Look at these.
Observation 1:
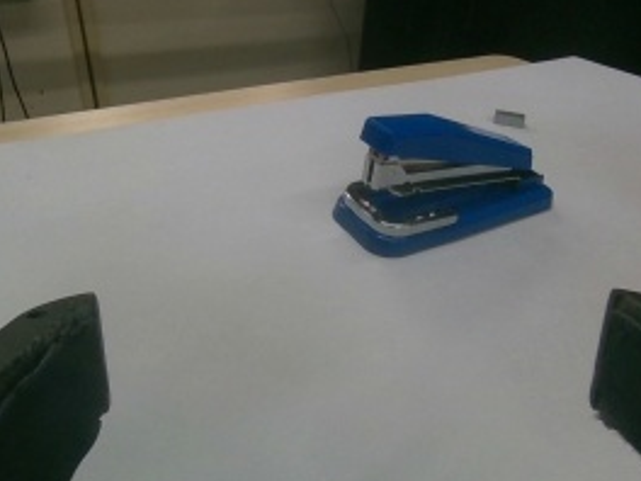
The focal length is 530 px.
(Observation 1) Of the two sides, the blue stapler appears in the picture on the right.
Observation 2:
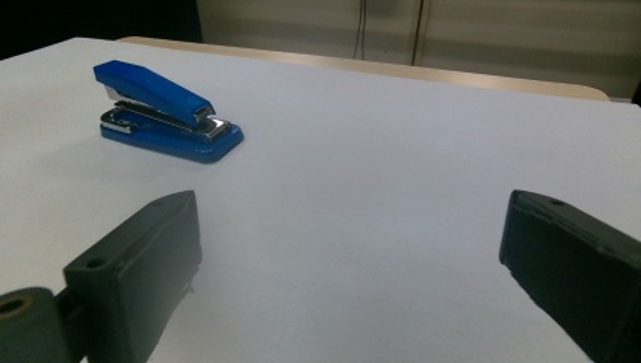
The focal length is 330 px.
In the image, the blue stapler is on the left.
